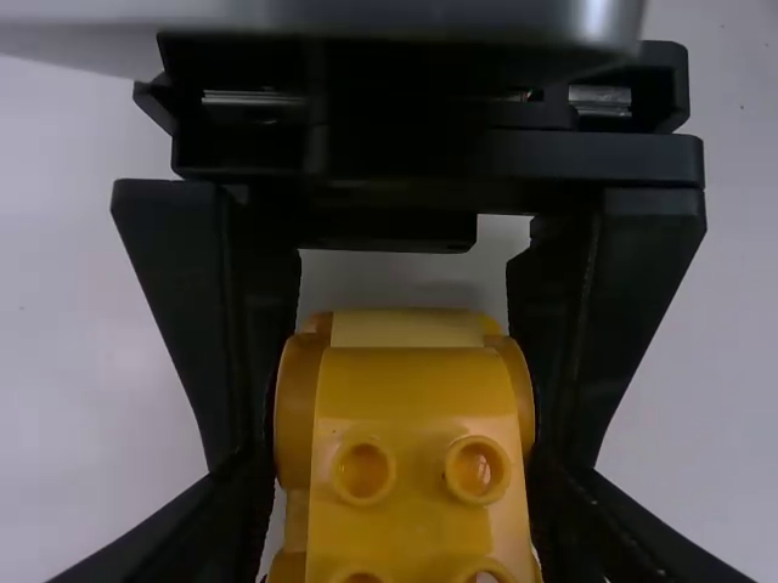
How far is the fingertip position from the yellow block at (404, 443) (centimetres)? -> About 2 cm
